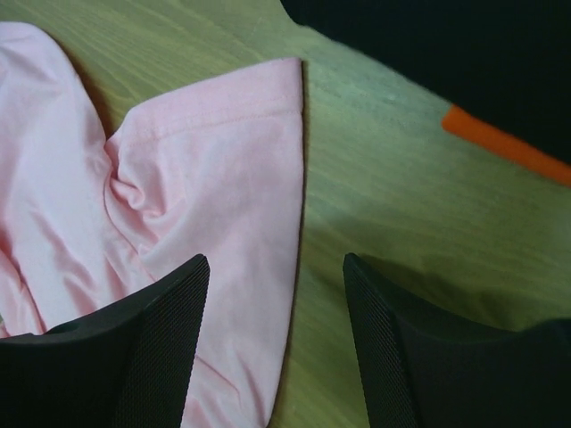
Looking at this photo, what's the depth of the point at 80,273 (inches)? Number only. 11.6
Find the real distance, not the image one, between the point at 166,361 and the point at 400,327. I need it in inches. Number only. 2.6
Guess how far the point at 45,70 is from the lens. I need it in inches. Number only. 11.0
